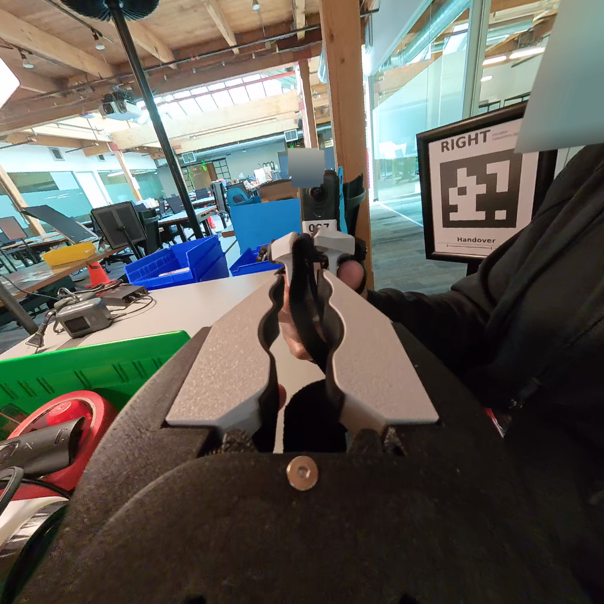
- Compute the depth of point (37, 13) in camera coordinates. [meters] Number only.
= 3.20
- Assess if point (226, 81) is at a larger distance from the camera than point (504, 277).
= Yes.
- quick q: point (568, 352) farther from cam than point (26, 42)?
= No.
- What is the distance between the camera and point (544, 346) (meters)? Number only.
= 0.21
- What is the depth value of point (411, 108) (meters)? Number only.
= 3.51
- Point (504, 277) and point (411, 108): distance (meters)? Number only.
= 4.33
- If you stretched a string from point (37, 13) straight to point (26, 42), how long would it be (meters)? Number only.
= 0.37
